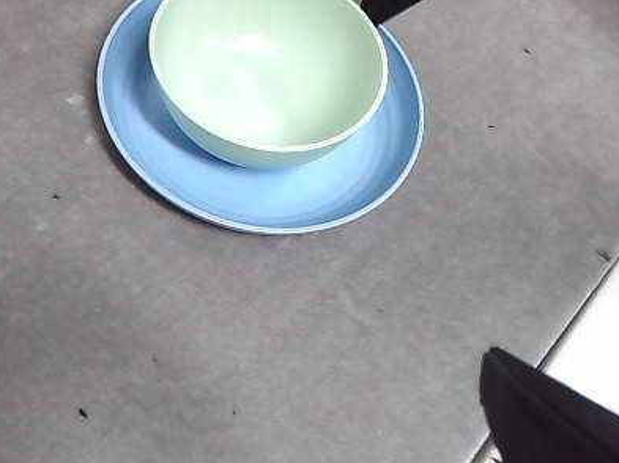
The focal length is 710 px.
How far off are the gripper fingertips from the blue plate at (325, 192)?
Answer:
Distance is 30.8 centimeters.
Sideways adjustment for the bowl at (268, 62)?
Answer:
I'd say 3.1 centimeters to the right.
how far forward along the gripper's pointing direction is the bowl at (268, 62) relative to the finger tips
Answer:
Estimated 36.2 centimeters.
